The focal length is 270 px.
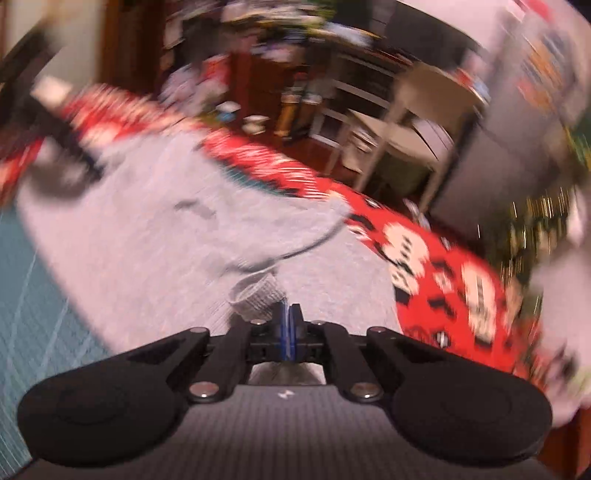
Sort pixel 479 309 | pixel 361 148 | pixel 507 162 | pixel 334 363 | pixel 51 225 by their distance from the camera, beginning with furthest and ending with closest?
pixel 361 148 → pixel 507 162 → pixel 479 309 → pixel 51 225 → pixel 334 363

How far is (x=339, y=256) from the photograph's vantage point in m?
0.278

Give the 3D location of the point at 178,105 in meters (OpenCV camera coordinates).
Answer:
(-0.786, -1.020, 1.745)

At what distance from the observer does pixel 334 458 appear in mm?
36

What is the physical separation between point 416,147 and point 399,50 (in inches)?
37.53

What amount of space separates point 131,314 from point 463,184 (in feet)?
5.075

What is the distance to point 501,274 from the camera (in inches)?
39.95

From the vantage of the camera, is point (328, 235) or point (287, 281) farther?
point (328, 235)

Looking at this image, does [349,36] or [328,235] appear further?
[349,36]

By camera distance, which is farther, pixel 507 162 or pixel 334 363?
pixel 507 162

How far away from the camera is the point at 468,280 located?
0.310 metres

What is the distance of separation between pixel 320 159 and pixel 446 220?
837 mm

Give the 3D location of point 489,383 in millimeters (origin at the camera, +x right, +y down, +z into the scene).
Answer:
(51, 35, 47)

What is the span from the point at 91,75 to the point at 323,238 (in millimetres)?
1938

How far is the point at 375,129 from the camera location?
0.943 m

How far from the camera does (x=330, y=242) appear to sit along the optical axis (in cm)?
28.9

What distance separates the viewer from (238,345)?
8.1 cm

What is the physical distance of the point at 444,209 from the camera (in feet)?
4.436

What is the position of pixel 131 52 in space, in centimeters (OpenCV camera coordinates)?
(-158.1, -196.4, 199.1)

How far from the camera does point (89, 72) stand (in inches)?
46.49

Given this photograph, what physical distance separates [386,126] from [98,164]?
846 millimetres

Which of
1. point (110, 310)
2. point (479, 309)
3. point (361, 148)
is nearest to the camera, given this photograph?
point (110, 310)

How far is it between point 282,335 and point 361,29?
159.7cm
